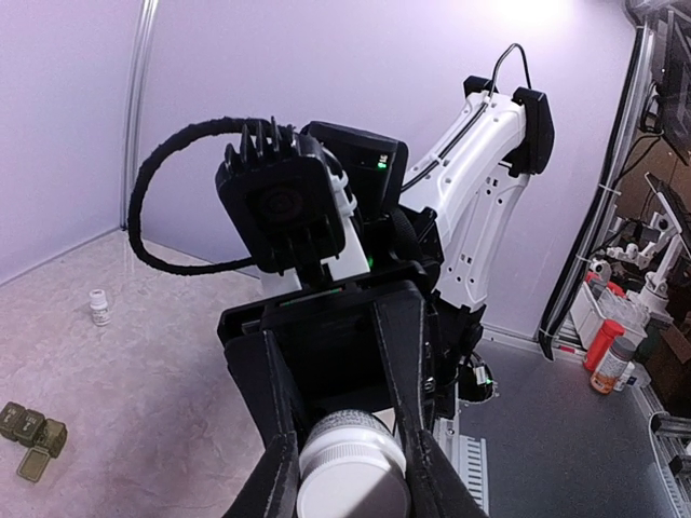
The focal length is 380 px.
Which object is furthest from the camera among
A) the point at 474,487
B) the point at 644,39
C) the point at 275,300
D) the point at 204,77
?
the point at 204,77

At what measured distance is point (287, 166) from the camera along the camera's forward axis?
0.110 meters

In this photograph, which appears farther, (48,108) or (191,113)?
(191,113)

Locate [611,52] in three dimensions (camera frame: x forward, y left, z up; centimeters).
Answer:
(51.7, -49.3, 38.6)

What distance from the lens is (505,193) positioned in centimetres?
42.8

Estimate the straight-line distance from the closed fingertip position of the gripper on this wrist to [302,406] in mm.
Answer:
61

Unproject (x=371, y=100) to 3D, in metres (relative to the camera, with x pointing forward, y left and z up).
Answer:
(0.661, -0.046, 0.292)

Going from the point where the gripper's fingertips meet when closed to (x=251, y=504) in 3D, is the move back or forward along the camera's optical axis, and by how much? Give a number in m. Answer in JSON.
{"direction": "back", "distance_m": 0.033}

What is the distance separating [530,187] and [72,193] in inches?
36.74

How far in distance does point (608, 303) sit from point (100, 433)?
94.4cm

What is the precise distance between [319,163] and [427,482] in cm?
9.0

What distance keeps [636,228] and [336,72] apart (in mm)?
677

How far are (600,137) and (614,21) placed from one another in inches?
9.36

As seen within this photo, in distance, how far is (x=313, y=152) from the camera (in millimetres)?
111

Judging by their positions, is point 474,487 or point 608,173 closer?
point 474,487

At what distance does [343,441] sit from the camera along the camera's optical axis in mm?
86

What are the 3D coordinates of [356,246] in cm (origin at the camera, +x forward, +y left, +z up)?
(17.4, -0.5, 0.6)

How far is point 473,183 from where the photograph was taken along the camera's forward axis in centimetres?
32.7

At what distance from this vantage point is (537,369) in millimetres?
643

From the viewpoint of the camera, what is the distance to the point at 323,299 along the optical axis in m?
0.163

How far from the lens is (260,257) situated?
13.6cm

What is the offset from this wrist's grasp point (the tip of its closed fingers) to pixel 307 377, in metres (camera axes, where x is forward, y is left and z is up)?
(0.071, 0.019, -0.002)

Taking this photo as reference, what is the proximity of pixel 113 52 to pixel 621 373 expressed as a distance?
4.030 ft

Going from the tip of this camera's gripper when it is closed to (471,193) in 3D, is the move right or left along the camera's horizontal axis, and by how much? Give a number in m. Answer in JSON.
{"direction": "right", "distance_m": 0.111}

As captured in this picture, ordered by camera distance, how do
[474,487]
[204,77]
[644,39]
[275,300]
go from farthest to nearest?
[204,77]
[644,39]
[474,487]
[275,300]

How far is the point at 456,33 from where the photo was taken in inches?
22.90

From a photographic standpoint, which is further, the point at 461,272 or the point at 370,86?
the point at 370,86
